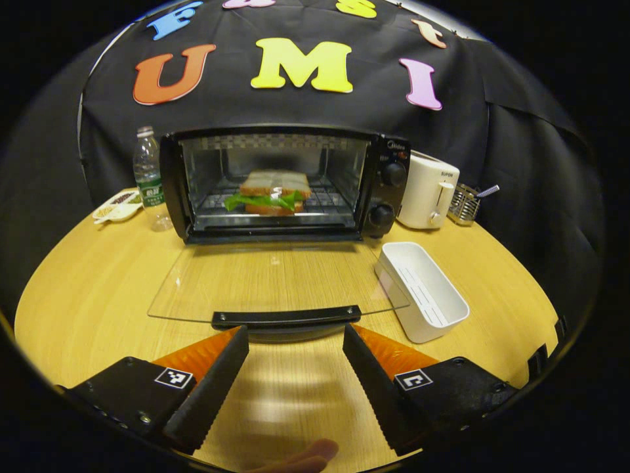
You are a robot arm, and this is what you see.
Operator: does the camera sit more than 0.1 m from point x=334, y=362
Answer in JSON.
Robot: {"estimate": true}
